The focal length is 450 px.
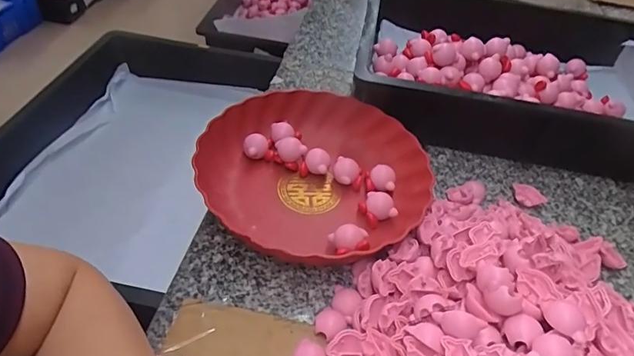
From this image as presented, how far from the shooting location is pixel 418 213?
0.447m

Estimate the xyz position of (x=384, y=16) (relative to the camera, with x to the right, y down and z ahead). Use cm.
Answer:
(10.3, -24.8, 69.2)

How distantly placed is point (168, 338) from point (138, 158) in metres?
0.599

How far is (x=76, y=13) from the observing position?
1828mm

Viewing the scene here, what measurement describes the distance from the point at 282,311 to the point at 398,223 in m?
0.151

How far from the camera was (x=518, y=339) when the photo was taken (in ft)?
1.099

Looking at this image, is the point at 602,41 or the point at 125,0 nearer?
the point at 602,41

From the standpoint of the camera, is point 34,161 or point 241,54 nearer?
point 34,161

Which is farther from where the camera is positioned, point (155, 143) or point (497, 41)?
point (155, 143)

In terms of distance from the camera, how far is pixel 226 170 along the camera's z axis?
47.6 cm

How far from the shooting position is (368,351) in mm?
350

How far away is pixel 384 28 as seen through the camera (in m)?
0.707

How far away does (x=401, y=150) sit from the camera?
20.56 inches

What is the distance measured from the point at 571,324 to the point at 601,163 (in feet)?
1.002

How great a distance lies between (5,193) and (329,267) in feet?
1.902

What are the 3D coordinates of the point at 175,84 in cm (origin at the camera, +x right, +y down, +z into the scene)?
(-30.9, -20.2, 97.8)

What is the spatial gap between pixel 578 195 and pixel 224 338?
43.7 centimetres

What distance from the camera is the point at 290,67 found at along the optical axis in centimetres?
66.3

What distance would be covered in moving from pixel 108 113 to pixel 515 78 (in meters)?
0.758

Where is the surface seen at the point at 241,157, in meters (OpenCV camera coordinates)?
(-0.087, -0.024, 0.524)

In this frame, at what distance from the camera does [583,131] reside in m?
0.515

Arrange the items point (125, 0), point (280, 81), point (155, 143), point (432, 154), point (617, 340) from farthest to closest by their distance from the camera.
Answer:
point (125, 0) > point (155, 143) > point (280, 81) > point (432, 154) > point (617, 340)

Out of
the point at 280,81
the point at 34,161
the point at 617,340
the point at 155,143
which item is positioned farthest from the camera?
the point at 155,143
